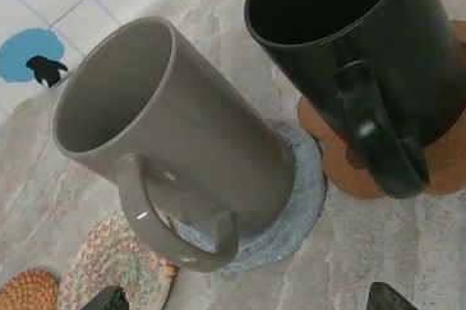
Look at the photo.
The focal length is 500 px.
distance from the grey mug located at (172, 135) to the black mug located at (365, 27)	3.7 in
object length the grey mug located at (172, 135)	5.3 in
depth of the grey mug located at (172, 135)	8.7 in
